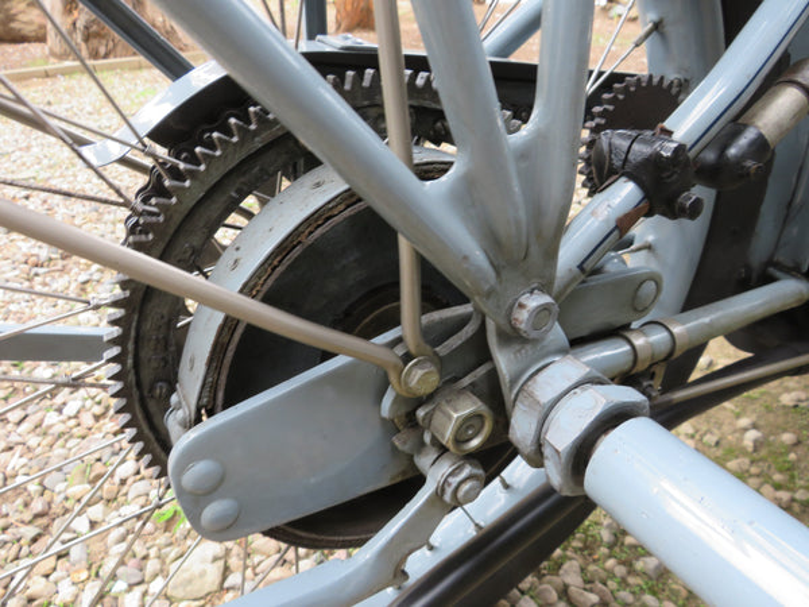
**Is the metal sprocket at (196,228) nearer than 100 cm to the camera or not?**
Yep.

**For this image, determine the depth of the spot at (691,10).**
49.4 cm.

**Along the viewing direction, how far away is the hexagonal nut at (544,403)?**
39.0 cm.

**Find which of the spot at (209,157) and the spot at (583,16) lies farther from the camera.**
The spot at (209,157).

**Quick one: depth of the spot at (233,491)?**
40.0 cm.

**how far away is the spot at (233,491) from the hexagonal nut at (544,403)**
13.1 cm.

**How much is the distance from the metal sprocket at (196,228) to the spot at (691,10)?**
27.0 cm.

